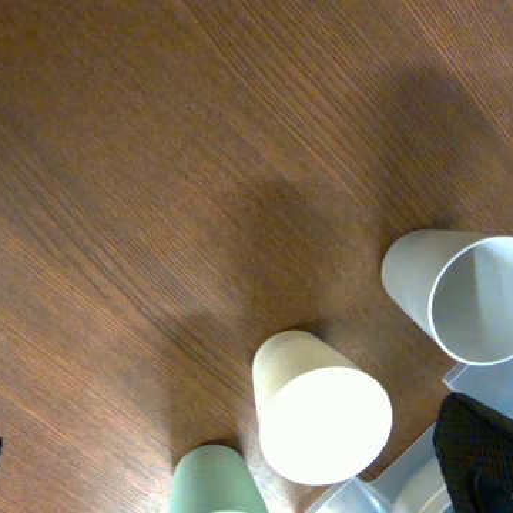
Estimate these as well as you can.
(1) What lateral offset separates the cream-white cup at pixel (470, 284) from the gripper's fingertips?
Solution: right: 17.4cm
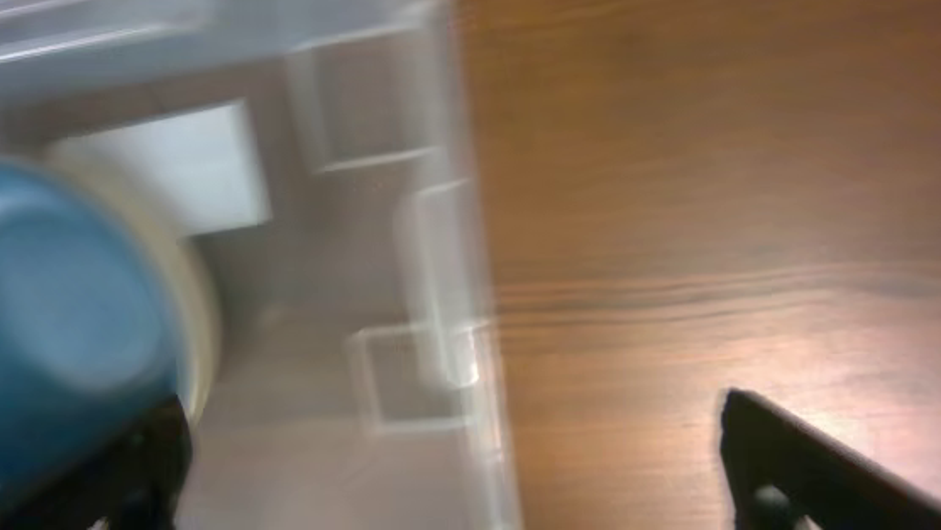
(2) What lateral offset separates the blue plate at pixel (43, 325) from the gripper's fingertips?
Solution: left: 24.8cm
